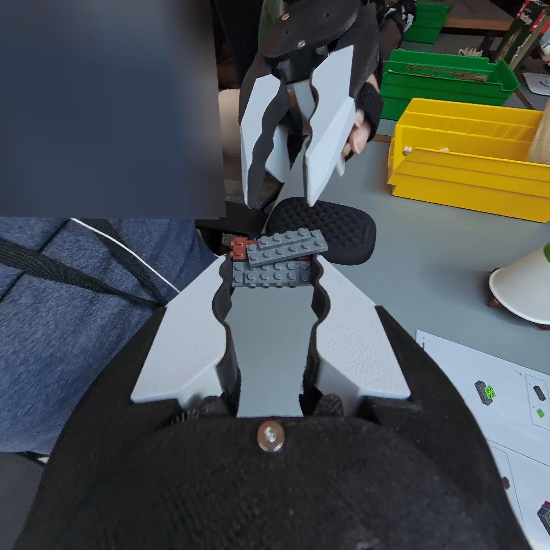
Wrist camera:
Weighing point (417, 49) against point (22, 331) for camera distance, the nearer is point (22, 331).
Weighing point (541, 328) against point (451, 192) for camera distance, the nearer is point (541, 328).
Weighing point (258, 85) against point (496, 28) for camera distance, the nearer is point (258, 85).
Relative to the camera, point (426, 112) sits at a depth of 0.496 meters.
